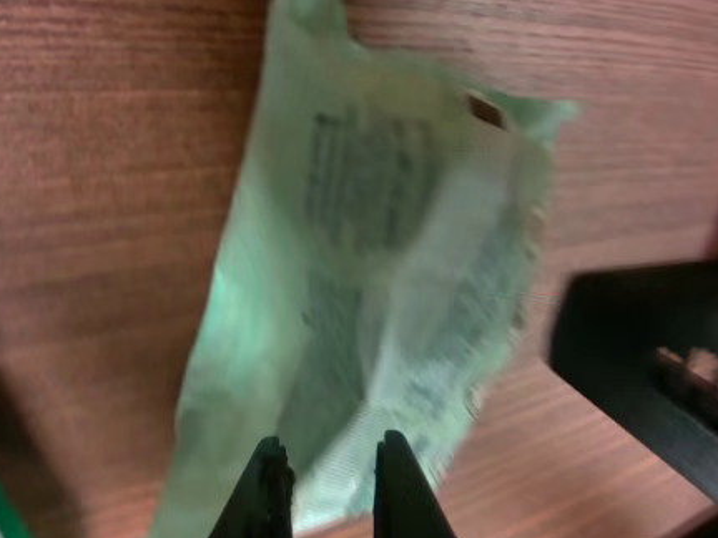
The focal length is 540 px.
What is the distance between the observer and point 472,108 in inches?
3.80

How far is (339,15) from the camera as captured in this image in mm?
108

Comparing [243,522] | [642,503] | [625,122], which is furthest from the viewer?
[642,503]

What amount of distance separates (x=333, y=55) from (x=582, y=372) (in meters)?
0.075

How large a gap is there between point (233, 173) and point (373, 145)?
0.122 ft

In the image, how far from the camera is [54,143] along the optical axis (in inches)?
3.66

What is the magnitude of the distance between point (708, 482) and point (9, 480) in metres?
0.135

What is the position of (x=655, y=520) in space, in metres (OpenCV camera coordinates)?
(0.192, 0.163, 0.348)

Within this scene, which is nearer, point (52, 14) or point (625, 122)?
point (52, 14)

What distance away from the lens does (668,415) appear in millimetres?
84

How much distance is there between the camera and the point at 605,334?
85mm

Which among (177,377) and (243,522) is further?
(177,377)

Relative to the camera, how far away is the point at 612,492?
0.951 ft

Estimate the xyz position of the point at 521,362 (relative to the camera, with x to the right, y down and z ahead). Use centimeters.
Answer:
(5.8, 3.3, 19.3)

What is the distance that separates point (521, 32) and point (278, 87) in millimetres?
66

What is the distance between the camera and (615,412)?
88 millimetres

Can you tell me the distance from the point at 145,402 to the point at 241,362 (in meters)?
0.029

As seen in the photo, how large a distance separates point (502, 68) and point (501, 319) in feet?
0.209

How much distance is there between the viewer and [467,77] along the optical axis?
0.425ft

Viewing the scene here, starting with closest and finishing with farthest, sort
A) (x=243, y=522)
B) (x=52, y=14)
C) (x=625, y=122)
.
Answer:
(x=243, y=522) → (x=52, y=14) → (x=625, y=122)

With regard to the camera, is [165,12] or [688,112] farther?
[688,112]

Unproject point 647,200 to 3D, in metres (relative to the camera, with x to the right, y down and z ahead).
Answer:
(0.100, -0.024, 0.188)

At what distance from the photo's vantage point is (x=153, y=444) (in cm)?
13.0
